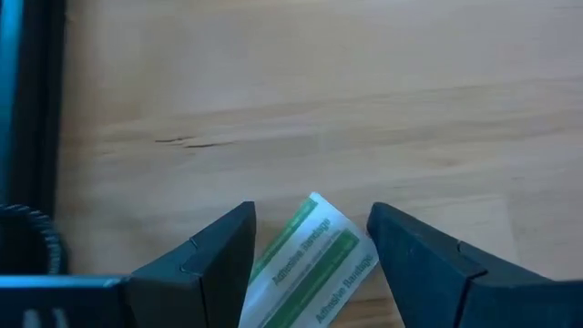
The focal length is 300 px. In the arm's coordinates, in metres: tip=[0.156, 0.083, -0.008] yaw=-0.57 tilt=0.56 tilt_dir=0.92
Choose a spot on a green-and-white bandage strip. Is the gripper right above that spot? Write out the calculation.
Green-and-white bandage strip: at (314, 264)
Where the gripper would land: (320, 218)
Gap right in the picture ≈ -0.003 m
Gap up in the picture ≈ -0.016 m
Picture right, in the arm's axes = (cos(yaw), sin(yaw)) = (cos(-0.57), sin(-0.57)) = (0.842, -0.540)
Picture up, in the arm's axes = (-sin(yaw), cos(yaw)) = (0.540, 0.842)
Move = gap right × picture right + gap up × picture up = -0.003 × (0.842, -0.540) + (-0.016) × (0.540, 0.842) = (-0.011, -0.012) m
New position = tip + move = (0.156, 0.083) + (-0.011, -0.012) = (0.145, 0.071) m
Distance to move = √((-0.011)² + (-0.012)²) = 0.016 m
Lined up (within 0.02 m)? 0.016 < 0.02, so yes
